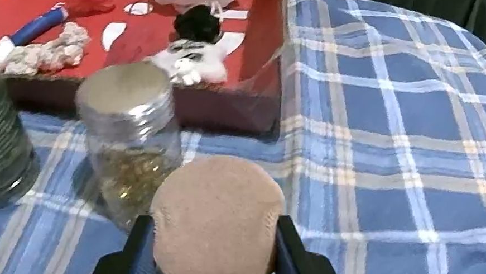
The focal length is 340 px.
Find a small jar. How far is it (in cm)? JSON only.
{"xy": [131, 142], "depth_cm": 13.3}
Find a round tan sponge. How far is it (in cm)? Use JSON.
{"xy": [219, 232], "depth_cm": 11.0}
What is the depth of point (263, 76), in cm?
17.9
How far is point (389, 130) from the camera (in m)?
0.227
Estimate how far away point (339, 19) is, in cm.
33.7
